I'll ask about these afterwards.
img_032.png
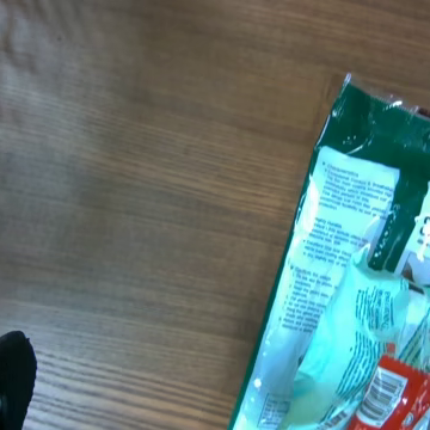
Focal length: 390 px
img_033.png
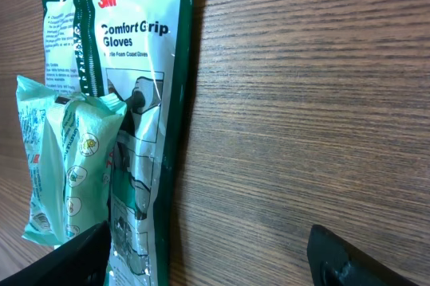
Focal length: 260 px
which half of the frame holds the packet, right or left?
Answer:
left
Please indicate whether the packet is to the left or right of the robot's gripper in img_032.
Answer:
right
